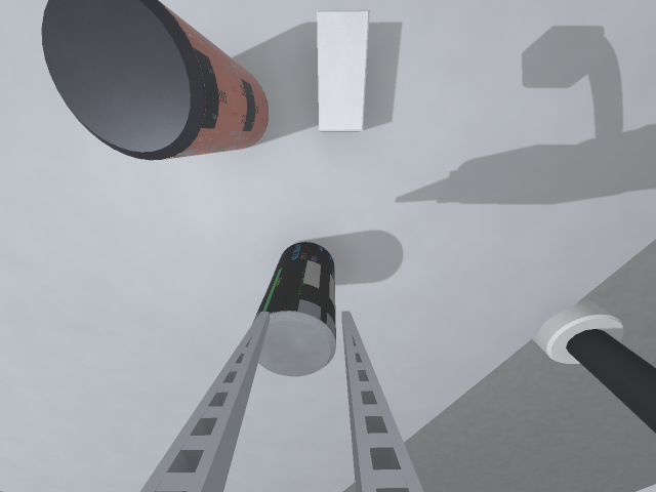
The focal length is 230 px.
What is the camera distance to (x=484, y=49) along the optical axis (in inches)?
7.24

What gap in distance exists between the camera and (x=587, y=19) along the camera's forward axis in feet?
0.575

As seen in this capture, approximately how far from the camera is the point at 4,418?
1.415ft

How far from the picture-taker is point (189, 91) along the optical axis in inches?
3.80

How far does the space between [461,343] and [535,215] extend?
0.643ft

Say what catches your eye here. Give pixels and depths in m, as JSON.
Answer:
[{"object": "block", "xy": [341, 69], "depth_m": 0.152}, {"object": "can", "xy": [300, 312], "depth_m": 0.155}]

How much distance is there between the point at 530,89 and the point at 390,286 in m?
0.228

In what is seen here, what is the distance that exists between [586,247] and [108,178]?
52.8 centimetres

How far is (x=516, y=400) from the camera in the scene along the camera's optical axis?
1.747 m

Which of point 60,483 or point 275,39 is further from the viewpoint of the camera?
point 60,483

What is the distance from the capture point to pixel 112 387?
1.263 feet

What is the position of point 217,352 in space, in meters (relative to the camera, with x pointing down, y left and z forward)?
(0.161, 0.167, 0.343)

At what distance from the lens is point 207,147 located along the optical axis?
13.0 cm

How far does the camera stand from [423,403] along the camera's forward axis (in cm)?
39.1

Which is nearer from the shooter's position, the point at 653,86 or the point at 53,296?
the point at 653,86

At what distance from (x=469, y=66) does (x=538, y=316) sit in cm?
31.6

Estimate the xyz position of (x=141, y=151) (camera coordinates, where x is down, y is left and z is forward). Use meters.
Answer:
(-0.045, 0.088, 0.107)

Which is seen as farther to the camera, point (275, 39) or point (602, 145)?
point (602, 145)
